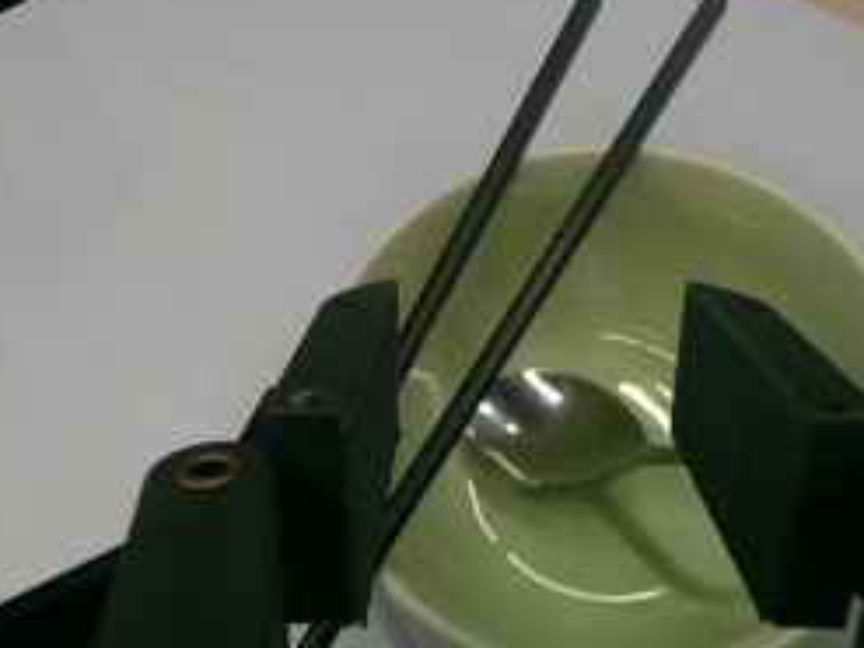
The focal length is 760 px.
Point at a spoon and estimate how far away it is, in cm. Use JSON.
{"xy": [554, 436], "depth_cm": 19.9}
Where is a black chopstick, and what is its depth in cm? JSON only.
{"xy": [617, 152], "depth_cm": 19.0}
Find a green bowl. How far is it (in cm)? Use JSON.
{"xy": [575, 586], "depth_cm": 18.7}
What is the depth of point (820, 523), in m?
0.072
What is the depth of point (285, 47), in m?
0.345
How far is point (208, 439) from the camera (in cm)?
23.8
